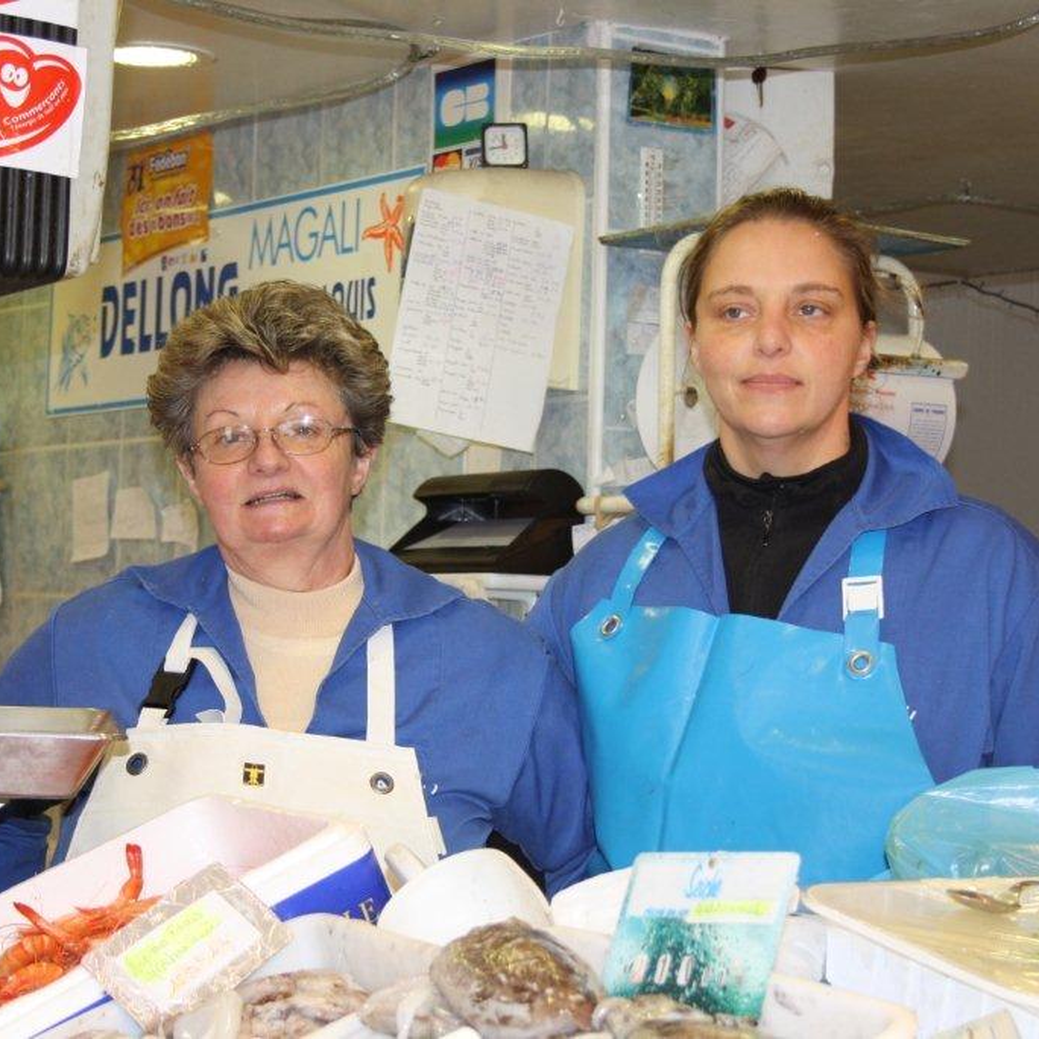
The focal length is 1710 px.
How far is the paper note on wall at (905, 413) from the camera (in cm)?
394.3
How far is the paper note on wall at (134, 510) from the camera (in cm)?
557.8
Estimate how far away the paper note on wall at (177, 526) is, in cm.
538.3
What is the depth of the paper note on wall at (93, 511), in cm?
579.3
